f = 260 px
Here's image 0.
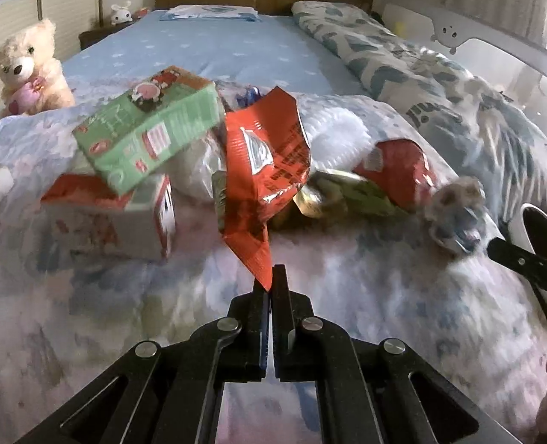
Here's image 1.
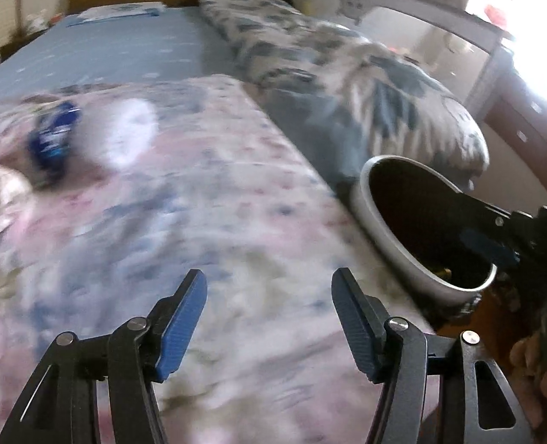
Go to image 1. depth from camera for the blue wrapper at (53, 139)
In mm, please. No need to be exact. ~167 millimeters
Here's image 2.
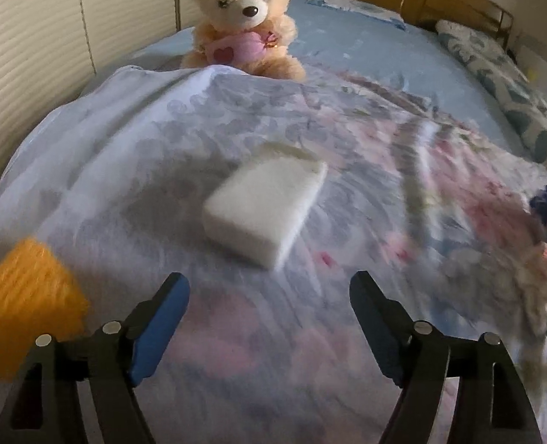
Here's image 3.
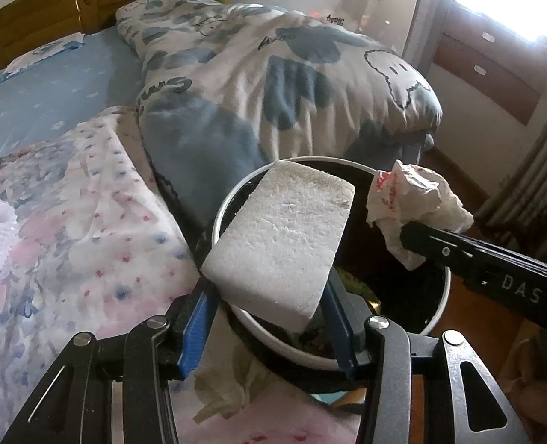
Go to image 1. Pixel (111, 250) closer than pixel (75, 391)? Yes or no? No
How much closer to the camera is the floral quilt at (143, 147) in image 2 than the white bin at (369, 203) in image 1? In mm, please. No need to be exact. 31 millimeters
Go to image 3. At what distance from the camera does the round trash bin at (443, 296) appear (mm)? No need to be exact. ~168 millimeters
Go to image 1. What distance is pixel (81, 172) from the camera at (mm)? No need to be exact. ~202 millimeters
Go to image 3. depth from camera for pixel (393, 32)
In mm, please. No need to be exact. ~595 millimeters
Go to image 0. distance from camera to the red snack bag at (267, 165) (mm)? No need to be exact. ~98 millimeters
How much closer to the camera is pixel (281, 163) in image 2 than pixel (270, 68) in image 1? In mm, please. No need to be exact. 263 millimeters
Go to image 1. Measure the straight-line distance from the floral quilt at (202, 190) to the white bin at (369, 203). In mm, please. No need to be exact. ~149 millimeters
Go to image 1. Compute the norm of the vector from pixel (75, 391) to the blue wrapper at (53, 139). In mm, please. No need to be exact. ~223 millimeters
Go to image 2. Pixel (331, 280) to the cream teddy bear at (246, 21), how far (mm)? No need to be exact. ~306 millimeters
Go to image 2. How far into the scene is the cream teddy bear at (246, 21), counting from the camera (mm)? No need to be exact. ~255 millimeters
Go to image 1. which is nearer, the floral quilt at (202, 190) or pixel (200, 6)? The floral quilt at (202, 190)
